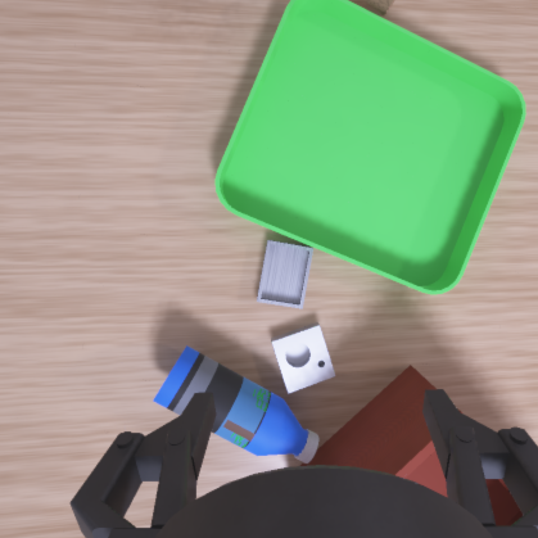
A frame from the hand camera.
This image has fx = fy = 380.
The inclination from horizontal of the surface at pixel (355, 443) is 90°.
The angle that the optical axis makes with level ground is 84°.
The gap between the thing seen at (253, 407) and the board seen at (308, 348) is 0.8 centimeters.
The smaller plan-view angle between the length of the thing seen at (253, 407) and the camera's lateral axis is 31°.
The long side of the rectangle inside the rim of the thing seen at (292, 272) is 6.1 centimeters.
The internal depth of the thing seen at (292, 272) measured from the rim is 0.8 centimeters.
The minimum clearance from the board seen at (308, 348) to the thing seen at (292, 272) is 2.3 centimeters.
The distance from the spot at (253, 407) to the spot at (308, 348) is 8.9 centimeters.
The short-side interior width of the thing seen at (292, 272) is 4.4 centimeters.
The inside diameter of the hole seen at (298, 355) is 2.8 centimeters.
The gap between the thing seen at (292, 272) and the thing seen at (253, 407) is 7.4 centimeters.
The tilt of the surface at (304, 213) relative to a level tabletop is 0°.
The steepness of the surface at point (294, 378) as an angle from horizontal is 0°.
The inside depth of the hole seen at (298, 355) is 1.1 centimeters.
